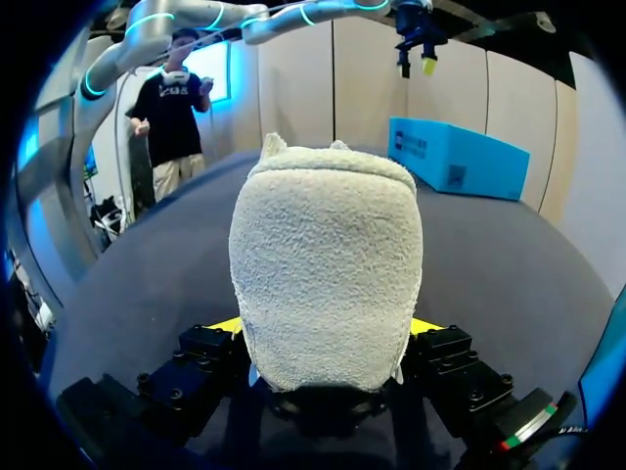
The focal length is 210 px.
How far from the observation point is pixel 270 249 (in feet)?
0.184

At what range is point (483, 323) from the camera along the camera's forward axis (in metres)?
0.125

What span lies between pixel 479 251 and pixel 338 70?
1636 millimetres

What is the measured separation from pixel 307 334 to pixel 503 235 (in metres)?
0.333

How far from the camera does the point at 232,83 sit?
4.382 ft

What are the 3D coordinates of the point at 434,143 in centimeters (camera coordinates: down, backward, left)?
(-19.9, -34.6, -22.1)

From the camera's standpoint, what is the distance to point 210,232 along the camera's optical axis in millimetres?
249

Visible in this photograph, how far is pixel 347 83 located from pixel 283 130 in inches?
27.21

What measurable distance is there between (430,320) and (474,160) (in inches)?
14.36

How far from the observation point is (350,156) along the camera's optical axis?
5.2cm

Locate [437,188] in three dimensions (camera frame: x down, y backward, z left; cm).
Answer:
(-10.6, -36.4, -22.4)

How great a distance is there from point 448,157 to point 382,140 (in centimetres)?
149.3

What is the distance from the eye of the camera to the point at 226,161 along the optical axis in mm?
683

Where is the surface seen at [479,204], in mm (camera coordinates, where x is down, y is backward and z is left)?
(-75, -329, -310)

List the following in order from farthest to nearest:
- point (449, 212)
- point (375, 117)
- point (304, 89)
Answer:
point (375, 117) > point (304, 89) > point (449, 212)

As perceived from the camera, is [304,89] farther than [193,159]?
Yes

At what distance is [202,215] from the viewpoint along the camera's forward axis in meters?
0.293

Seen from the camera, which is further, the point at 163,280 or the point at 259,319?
the point at 163,280

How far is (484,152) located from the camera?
0.305m

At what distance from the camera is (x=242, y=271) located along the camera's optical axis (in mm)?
60

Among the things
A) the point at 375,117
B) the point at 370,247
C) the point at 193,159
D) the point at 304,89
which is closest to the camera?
the point at 370,247

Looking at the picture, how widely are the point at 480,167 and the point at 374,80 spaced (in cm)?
149.6

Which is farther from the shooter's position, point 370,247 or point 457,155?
point 457,155
